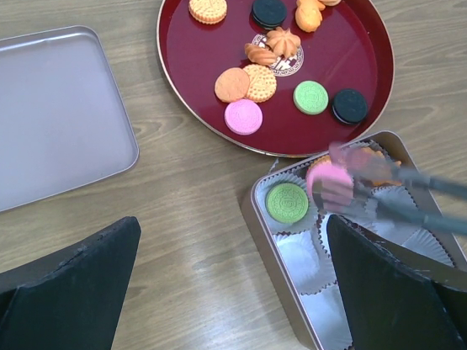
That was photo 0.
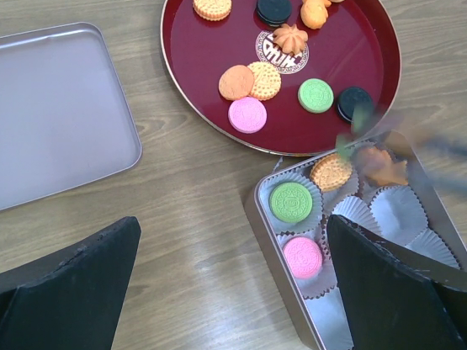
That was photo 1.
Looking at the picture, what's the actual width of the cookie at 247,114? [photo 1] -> About 4.5 centimeters across.
